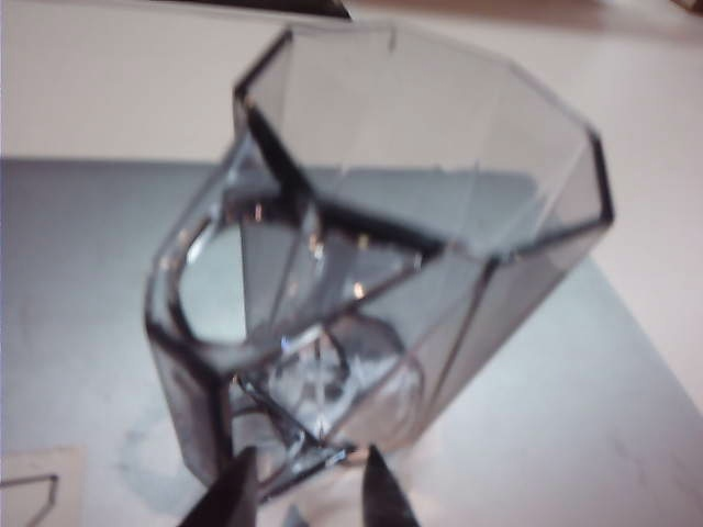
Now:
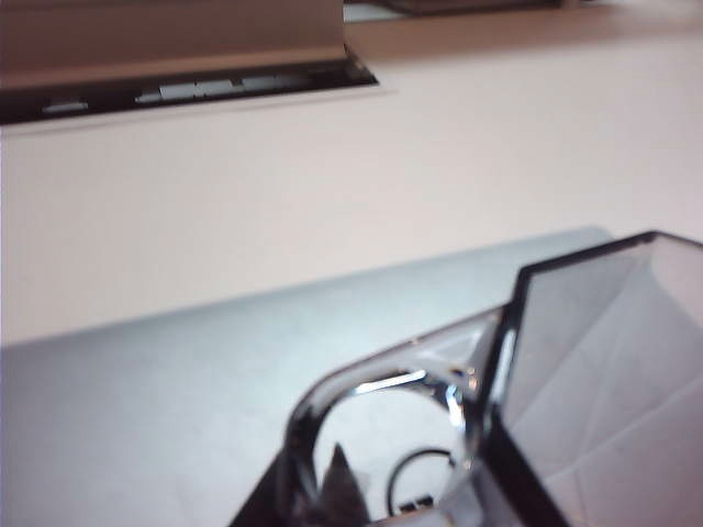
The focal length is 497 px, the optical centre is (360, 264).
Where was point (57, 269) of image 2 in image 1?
out of view
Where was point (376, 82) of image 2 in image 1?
[348, 17]
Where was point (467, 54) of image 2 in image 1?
[447, 13]
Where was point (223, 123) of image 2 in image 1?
[181, 21]
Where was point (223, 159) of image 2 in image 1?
[171, 52]
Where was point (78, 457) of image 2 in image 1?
out of view
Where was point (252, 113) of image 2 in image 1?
[213, 19]
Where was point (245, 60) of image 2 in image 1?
out of view
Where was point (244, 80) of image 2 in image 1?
out of view
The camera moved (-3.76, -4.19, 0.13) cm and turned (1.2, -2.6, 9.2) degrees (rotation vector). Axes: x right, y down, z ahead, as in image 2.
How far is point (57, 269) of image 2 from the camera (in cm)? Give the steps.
In image 1: out of view, so can't triangulate
Estimated depth ≈ 26.2 cm
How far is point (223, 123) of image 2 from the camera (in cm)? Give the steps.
In image 1: (181, 21)
Lens distortion: small
With the camera's turn undone = (181, 21) rotated by (-1.2, 2.6, -9.2) degrees = (173, 67)
Disparity in y = 67 - 123 = -56 px
Pixels from centre = 67 - 264 = -197 px
Depth = (focal length * move down - pixels from centre * move ahead) / disparity = (497 * (-4.19) - (-197) * 0.13) / (-56) = (-2082.43 - (-25.61)) / (-56) = -2056.82 / (-56) = 36.7 cm
